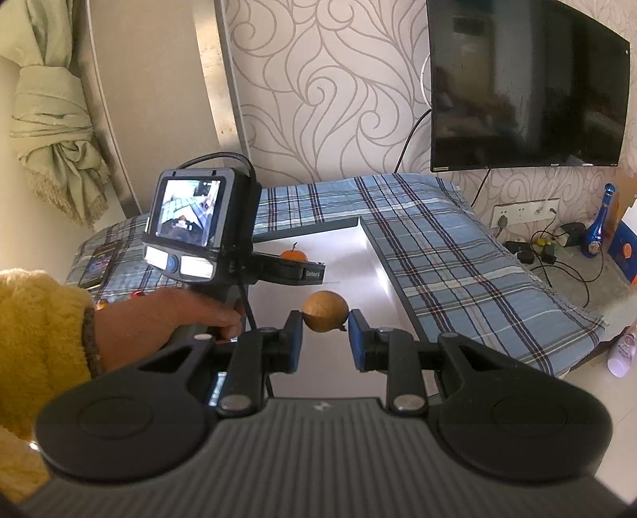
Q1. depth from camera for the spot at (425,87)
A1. 65.1 centimetres.

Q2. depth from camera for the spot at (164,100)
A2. 56.2 centimetres.

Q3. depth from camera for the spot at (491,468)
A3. 3.3 centimetres.

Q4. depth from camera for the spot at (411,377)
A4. 6.6 centimetres.

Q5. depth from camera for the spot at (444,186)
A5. 62.7 centimetres.

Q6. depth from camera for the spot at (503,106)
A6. 60.1 centimetres.

